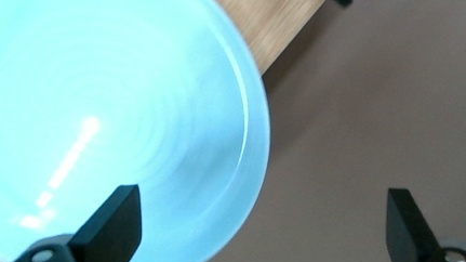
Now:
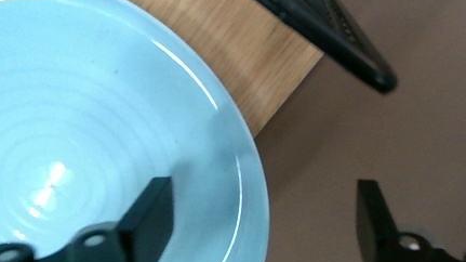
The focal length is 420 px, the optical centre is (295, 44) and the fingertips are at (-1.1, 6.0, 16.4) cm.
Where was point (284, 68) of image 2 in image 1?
[284, 22]
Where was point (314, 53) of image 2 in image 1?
[308, 9]
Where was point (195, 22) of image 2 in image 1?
out of view
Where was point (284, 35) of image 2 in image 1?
out of view
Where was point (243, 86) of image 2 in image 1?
[252, 34]
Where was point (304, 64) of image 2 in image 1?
[300, 18]
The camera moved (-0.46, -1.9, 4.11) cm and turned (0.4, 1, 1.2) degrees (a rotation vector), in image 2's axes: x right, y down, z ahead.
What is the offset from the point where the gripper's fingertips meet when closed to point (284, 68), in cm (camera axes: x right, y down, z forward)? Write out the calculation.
In image 1: (284, 22)
Lens distortion: small
Without the rotation = (284, 22) rotated by (-0.4, -1, -1.2) degrees = (276, 25)
Parallax in y = 25 - 68 = -43 px
Pixels from centre = 25 - 44 = -19 px
Depth = (focal length * move down - pixels from centre * move ahead) / parallax = (420 * (-1.9) - (-19) * 4.11) / (-43) = (-798 - (-78.09)) / (-43) = -719.91 / (-43) = 16.7 cm
Right of the camera = (x - centre x) * depth / focal length = (284 - 295) * 16.7 / 420 = -0.4 cm
Down from the camera = (y - centre y) * depth / focal length = (68 - 44) * 16.7 / 420 = 1.0 cm
Offset = (right, down, depth) - fingertips = (-0.4, 1.0, 16.7) - (-1.1, 6.0, 16.4) = (0.7, -5.0, 0.3) cm
Between the fingers? no
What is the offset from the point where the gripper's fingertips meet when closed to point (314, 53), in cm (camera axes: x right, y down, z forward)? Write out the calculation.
In image 1: (308, 9)
Lens distortion: small
Without the rotation = (308, 9) rotated by (-0.4, -1, -1.2) degrees = (300, 12)
Parallax in y = 12 - 53 = -41 px
Pixels from centre = 12 - 44 = -32 px
Depth = (focal length * move down - pixels from centre * move ahead) / parallax = (420 * (-1.9) - (-32) * 4.11) / (-41) = (-798 - (-131.52)) / (-41) = -666.48 / (-41) = 16.3 cm
Right of the camera = (x - centre x) * depth / focal length = (314 - 295) * 16.3 / 420 = 0.7 cm
Down from the camera = (y - centre y) * depth / focal length = (53 - 44) * 16.3 / 420 = 0.3 cm
Offset = (right, down, depth) - fingertips = (0.7, 0.3, 16.3) - (-1.1, 6.0, 16.4) = (1.8, -5.7, -0.1) cm
Between the fingers? no
